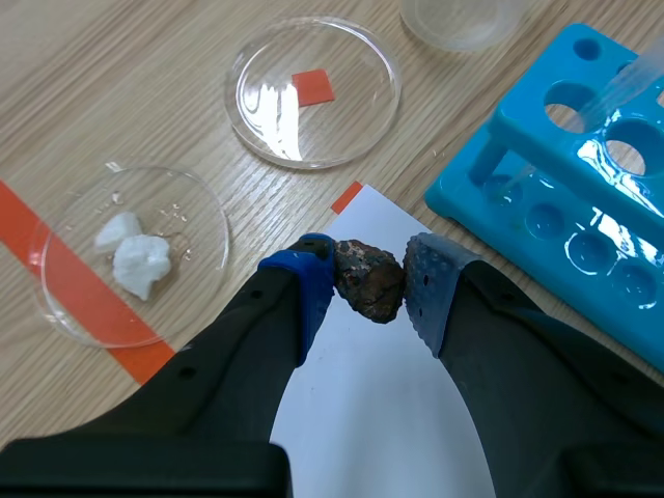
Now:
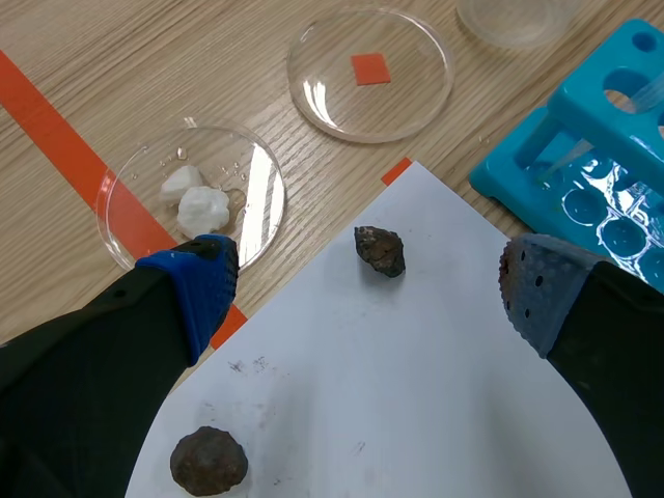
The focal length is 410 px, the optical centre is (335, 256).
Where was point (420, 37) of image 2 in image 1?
[364, 48]
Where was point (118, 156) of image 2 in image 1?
[50, 207]
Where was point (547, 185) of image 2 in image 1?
[508, 199]
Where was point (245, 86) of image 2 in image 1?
[181, 118]
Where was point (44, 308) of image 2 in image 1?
out of view
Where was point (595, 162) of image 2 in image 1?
hidden
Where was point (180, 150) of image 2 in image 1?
[115, 196]
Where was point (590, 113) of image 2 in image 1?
[532, 136]
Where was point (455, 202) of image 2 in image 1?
[412, 226]
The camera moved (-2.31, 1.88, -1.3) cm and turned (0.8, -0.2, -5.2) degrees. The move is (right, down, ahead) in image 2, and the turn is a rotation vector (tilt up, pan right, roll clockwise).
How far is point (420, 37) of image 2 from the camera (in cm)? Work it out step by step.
Same point in image 1: (364, 48)
Lens distortion: small
With the camera's turn undone = (364, 48) rotated by (-0.8, 0.2, 5.2) degrees = (384, 59)
Parallax in x = 384 - 420 = -36 px
Pixels from centre = 384 - 335 = 49 px
Depth = (focal length × move right - pixels from centre × move ahead) / parallax = (410 × (-2.31) - 49 × (-1.3)) / (-36) = (-947.1 - (-63.7)) / (-36) = -883.4 / (-36) = 24.5 cm
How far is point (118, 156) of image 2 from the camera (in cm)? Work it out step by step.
Same point in image 1: (50, 207)
Lens distortion: small
With the camera's turn undone = (50, 207) rotated by (-0.8, 0.2, 5.2) degrees = (58, 187)
Parallax in x = 58 - 118 = -60 px
Pixels from centre = 58 - 335 = -277 px
Depth = (focal length × move right - pixels from centre × move ahead) / parallax = (410 × (-2.31) - (-277) × (-1.3)) / (-60) = (-947.1 - 360.1) / (-60) = -1307.2 / (-60) = 21.8 cm
